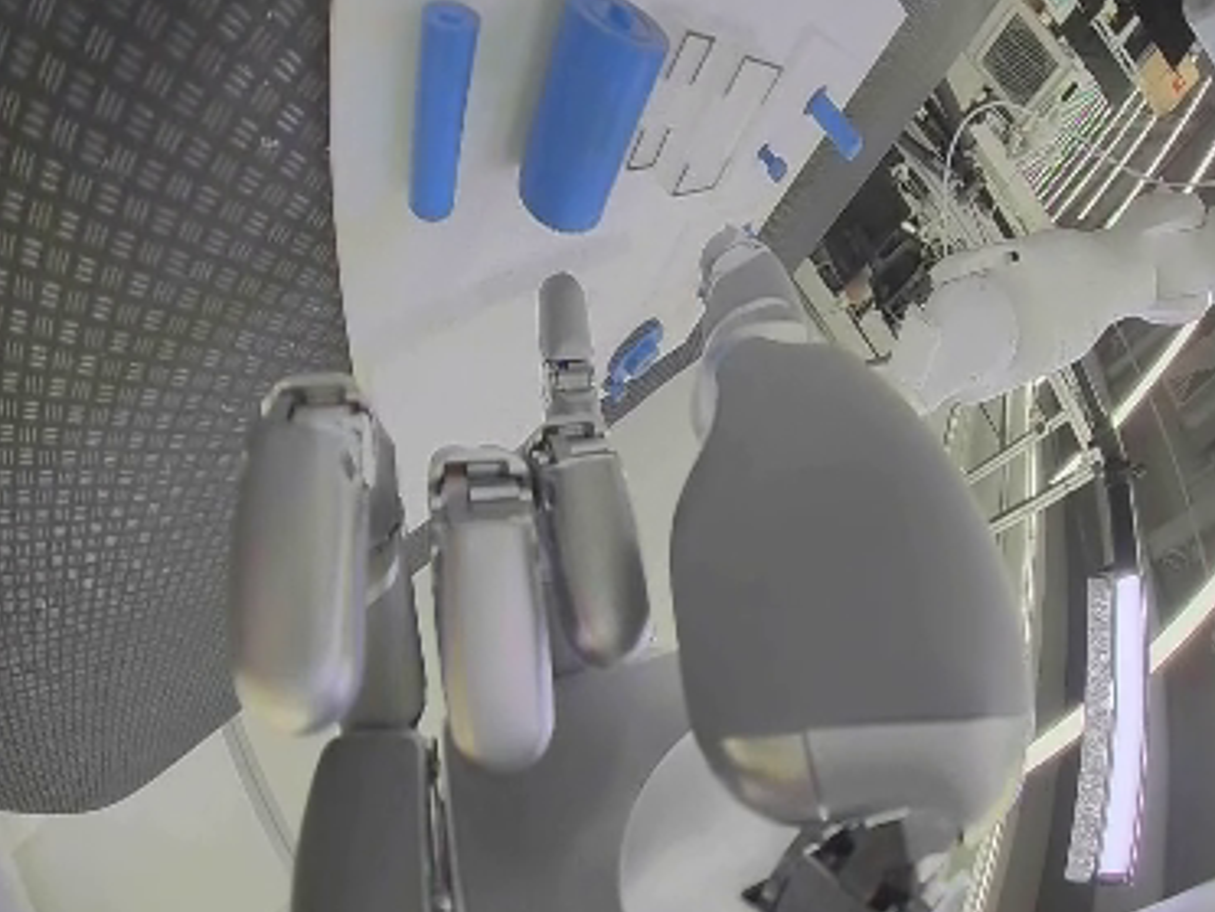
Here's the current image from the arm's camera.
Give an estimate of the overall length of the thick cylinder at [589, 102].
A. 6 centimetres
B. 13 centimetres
A.
